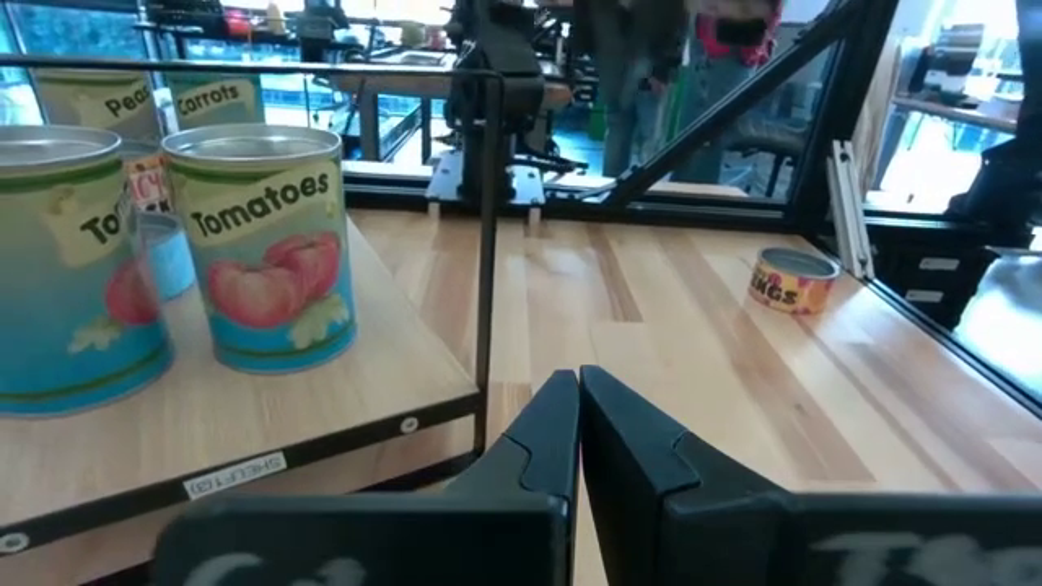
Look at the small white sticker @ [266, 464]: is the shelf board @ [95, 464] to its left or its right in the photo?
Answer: Left.
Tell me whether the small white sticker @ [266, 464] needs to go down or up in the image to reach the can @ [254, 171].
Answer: Up.
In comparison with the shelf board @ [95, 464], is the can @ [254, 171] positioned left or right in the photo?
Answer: Right.
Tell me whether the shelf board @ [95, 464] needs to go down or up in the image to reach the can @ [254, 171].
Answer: Up.
